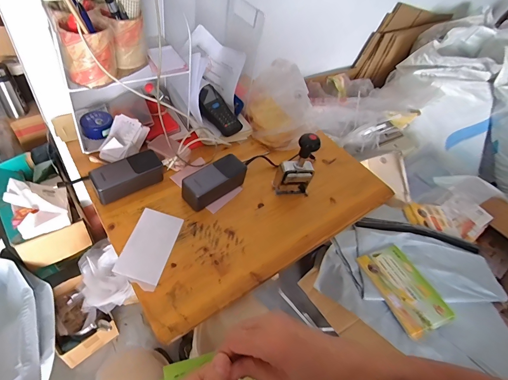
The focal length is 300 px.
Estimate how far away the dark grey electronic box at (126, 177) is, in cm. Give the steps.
Edges: (95, 189), (161, 160)
Physical size ~ 14.0 cm
Size in the image = sqrt((161 - 95)**2 + (189 - 160)**2) = 72 px
Depth = focal length * physical size / size in the image = 300 * 14.0 / 72 = 58.3 cm
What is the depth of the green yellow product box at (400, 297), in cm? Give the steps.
Edges: (377, 250), (434, 329)
Physical size ~ 26.3 cm
Size in the image = sqrt((434 - 377)**2 + (329 - 250)**2) = 97 px
Depth = focal length * physical size / size in the image = 300 * 26.3 / 97 = 81.3 cm
